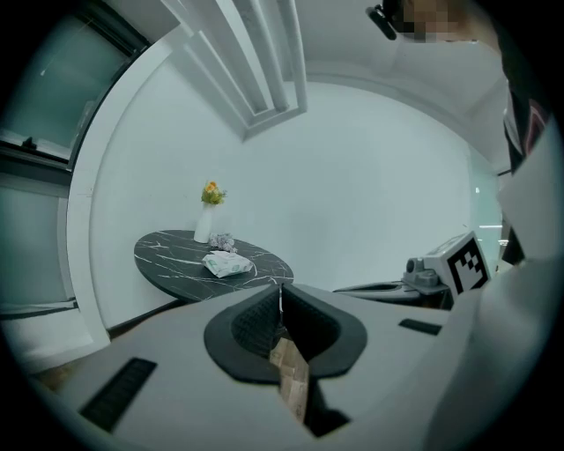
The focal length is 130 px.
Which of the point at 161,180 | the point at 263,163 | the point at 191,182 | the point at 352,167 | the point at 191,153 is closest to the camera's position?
the point at 161,180

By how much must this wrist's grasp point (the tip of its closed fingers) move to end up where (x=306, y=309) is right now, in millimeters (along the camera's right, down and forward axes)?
(8, 1, -36)

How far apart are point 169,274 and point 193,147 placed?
2.624 feet

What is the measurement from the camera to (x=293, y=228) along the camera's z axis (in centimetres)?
99.4

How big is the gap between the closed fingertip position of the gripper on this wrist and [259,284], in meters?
0.419

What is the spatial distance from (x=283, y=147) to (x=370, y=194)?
80.4 cm

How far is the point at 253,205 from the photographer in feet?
3.596

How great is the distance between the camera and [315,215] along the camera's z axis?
0.955 metres

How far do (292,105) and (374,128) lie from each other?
2.643 ft

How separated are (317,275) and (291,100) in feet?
5.342

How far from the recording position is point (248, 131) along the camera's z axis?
1160 millimetres

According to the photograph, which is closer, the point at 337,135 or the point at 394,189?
the point at 394,189

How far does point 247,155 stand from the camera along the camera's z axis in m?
1.145

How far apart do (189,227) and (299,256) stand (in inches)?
33.70

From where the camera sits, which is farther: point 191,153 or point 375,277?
point 375,277

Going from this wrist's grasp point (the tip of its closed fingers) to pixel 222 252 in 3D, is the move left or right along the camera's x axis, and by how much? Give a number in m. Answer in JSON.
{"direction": "left", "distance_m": 0.268}

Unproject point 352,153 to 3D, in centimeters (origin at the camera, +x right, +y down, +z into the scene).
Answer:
(56.6, -54.6, 90.4)

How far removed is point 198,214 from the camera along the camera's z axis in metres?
0.941

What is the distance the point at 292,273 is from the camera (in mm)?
682

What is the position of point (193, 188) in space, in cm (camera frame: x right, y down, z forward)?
(-62.4, -24.6, 82.6)

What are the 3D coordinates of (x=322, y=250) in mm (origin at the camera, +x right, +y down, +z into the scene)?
(297, 204, 929)

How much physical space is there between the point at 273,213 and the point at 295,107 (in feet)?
3.559

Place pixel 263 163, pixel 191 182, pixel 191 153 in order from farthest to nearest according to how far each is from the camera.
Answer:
1. pixel 263 163
2. pixel 191 182
3. pixel 191 153

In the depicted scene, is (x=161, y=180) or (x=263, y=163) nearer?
(x=161, y=180)

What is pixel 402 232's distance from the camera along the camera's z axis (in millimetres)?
797

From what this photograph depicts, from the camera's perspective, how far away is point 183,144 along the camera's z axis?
64.0cm

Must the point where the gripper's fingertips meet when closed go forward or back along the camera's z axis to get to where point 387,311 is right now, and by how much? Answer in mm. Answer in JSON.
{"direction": "back", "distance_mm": 58}
